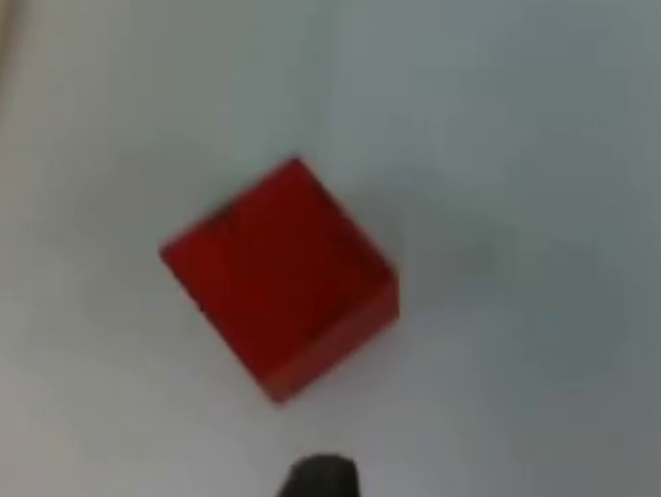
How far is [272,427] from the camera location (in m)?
0.358

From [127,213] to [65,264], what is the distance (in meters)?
0.025

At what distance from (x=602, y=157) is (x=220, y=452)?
0.157m

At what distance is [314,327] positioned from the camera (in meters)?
0.320

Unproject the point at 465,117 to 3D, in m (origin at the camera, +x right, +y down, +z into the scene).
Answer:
(0.046, -0.045, 0.395)

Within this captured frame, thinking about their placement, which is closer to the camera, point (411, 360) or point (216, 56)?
point (411, 360)

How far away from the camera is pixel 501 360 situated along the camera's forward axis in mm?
361

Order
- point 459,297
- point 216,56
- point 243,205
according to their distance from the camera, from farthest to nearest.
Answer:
point 216,56
point 459,297
point 243,205

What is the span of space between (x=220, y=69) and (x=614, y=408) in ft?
0.577

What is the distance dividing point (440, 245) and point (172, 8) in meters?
0.131

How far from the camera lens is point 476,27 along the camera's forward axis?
40.8 cm

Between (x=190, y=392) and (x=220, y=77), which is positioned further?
(x=220, y=77)

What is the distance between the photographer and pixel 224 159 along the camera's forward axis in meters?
0.394

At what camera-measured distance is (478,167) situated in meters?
0.387

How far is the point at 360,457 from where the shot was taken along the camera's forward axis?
353 millimetres

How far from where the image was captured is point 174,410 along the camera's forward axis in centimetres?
36.2

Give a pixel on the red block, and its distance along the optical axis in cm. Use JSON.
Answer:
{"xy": [281, 280], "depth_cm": 32.5}

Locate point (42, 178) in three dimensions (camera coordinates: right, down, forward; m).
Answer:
(-0.095, -0.023, 0.395)
